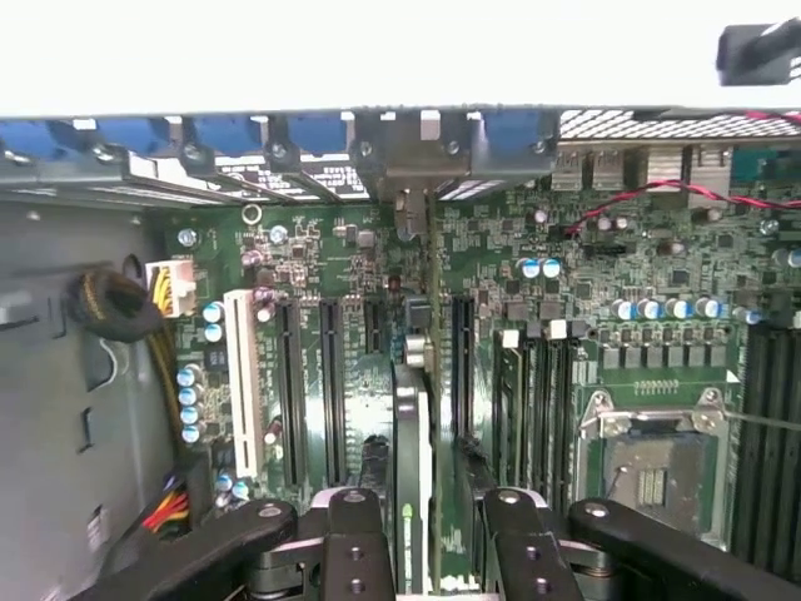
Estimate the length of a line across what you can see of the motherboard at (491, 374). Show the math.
True size ≈ 27.2 cm
Opposite edges: (183, 421), (749, 336)
Size in the image = sqrt((749 - 183)^2 + (421 - 336)^2) = 572 px
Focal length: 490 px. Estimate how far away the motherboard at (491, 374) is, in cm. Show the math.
Distance = focal length * true size / size in the image = 490 * 27.2 / 572 = 23.3 cm
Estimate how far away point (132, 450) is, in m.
0.205
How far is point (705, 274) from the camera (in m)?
0.232
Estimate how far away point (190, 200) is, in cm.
19.3
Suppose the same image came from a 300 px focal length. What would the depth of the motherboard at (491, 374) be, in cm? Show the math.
Distance = focal length * true size / size in the image = 300 * 27.2 / 572 = 14.3 cm
